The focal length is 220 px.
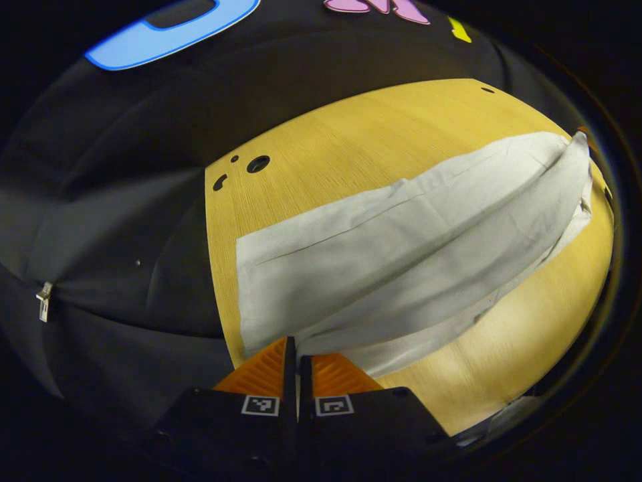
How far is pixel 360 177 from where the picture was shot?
31.8 cm

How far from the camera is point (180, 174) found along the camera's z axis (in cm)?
44.9

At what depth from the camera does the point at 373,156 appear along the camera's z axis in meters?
0.335

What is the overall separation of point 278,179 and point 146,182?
13.82 inches

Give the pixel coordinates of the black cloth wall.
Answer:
[125, 201]

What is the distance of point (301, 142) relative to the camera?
1.349ft

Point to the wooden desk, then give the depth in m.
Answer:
(339,147), 0.370 m

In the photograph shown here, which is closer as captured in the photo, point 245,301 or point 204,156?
point 245,301

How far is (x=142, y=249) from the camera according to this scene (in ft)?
1.261

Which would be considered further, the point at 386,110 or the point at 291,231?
the point at 386,110

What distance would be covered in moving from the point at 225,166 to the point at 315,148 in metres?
0.228

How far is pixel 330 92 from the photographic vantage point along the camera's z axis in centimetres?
41.8

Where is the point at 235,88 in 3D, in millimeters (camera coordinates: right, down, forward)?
(-162, -356, 304)

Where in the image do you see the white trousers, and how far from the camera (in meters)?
(406, 248), 0.226 meters

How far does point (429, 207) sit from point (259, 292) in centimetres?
24.4

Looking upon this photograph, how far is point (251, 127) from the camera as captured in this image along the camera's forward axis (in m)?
0.439

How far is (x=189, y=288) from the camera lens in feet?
1.599

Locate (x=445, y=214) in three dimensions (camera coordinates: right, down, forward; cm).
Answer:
(15.2, -3.7, 22.8)

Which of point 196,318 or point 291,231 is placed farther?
point 196,318

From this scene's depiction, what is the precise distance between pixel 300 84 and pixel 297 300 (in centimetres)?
49.7
